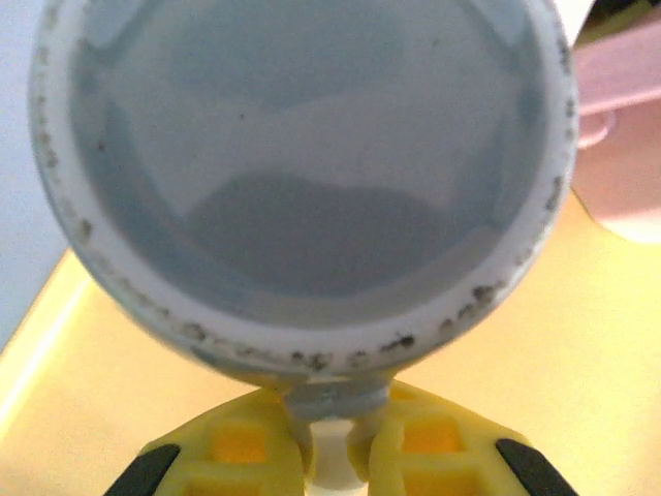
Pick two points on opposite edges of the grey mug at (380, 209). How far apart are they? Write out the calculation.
True span ≈ 6.3 cm
Edges: (53, 209), (559, 209)
Apparent span = 559 − 53 = 506 px
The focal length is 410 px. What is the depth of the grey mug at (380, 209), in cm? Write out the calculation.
Depth = focal length × true span / apparent span = 410 × 6.3 / 506 = 5.1 cm
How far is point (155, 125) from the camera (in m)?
0.05
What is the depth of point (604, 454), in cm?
14.9
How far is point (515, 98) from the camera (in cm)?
5.3
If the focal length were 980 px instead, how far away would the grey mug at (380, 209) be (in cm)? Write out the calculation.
Depth = focal length × true span / apparent span = 980 × 6.3 / 506 = 12.2 cm
